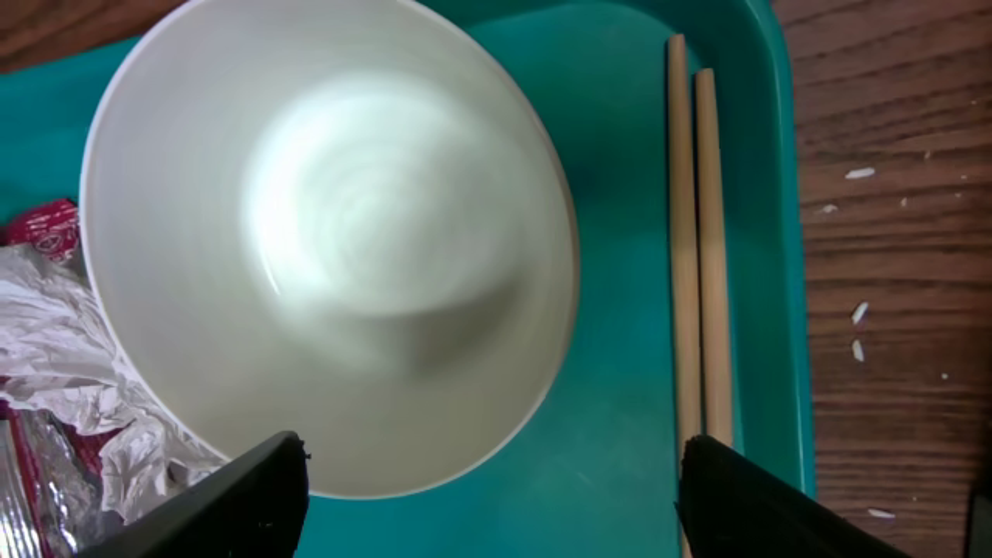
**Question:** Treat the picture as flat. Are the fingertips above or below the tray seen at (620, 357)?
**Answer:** The fingertips appear below the tray seen at (620, 357) in the picture.

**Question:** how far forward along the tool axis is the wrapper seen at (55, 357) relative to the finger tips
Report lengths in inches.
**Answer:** Roughly 1.4 in.

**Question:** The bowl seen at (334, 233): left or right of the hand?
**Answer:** Left, as far as I can tell.

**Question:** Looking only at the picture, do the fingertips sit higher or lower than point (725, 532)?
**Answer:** In the picture, the fingertips appear higher than point (725, 532).

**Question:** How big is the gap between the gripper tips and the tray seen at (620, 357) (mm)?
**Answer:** The gap is 73 mm.

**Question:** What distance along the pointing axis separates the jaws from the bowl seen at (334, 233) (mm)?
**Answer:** Around 70 mm forward.

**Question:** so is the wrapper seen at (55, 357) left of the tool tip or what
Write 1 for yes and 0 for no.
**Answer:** 1

